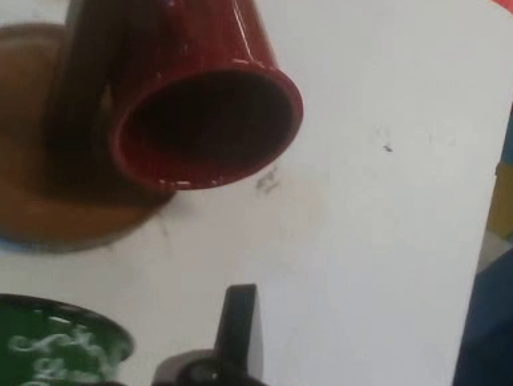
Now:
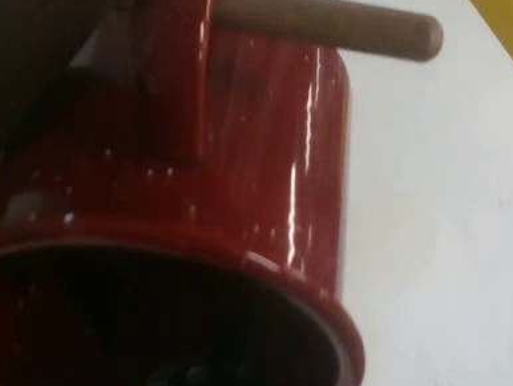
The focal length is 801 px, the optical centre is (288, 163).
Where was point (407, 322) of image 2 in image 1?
[347, 106]
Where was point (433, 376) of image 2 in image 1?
[374, 128]
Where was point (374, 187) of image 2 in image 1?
[296, 39]
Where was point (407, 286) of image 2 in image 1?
[339, 87]
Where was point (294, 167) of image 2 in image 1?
[235, 26]
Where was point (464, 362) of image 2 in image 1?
[390, 115]
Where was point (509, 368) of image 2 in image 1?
[420, 108]
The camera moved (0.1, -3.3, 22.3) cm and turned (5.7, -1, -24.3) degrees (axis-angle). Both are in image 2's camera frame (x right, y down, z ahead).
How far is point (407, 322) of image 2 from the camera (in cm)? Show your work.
Match in image 1: (347, 106)
Lens distortion: small
Corrected for the turn = (347, 106) rotated by (-5.7, 1, 24.3) degrees = (362, 216)
Shift in y = 216 - 322 = -106 px
Pixels from centre = 216 - 163 = 53 px
Depth = (focal length · move down - pixels from centre · move ahead) / shift = (801 · (-3.3) - 53 · 22.3) / (-106) = (-2643.3 - 1181.9) / (-106) = -3825.2 / (-106) = 36.1 cm
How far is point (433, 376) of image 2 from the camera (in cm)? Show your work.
Match in image 1: (374, 128)
Lens distortion: small
Corrected for the turn = (374, 128) rotated by (-5.7, 1, 24.3) degrees = (378, 247)
Shift in y = 247 - 376 = -129 px
Pixels from centre = 247 - 163 = 84 px
Depth = (focal length · move down - pixels from centre · move ahead) / shift = (801 · (-3.3) - 84 · 22.3) / (-129) = (-2643.3 - 1873.2) / (-129) = -4516.5 / (-129) = 35.0 cm
